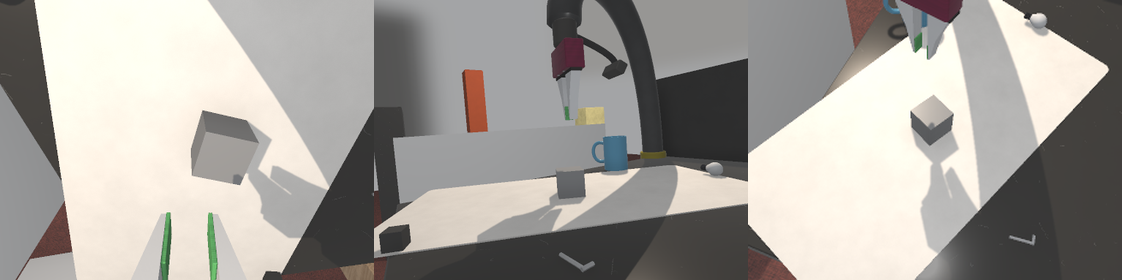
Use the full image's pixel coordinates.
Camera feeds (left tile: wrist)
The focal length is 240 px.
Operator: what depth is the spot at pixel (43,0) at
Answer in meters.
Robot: 0.203 meters
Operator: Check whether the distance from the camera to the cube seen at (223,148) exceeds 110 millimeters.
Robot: yes
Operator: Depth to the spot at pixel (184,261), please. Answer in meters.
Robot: 0.378 meters
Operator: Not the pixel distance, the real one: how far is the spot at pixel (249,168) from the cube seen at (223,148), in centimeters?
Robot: 8.8 centimeters
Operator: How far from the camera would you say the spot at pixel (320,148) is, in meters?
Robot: 0.277 meters
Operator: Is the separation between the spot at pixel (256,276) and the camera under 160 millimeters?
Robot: no
